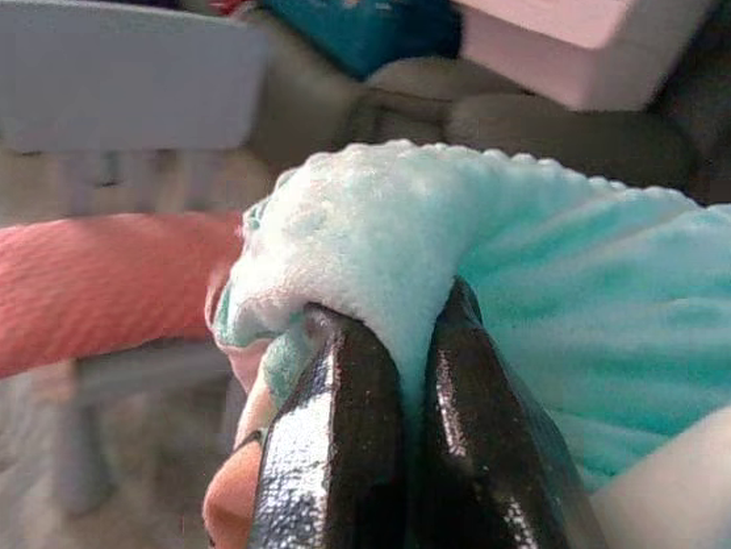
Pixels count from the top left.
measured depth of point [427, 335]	74 millimeters
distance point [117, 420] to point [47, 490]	150 millimeters
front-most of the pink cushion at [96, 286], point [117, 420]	the pink cushion at [96, 286]
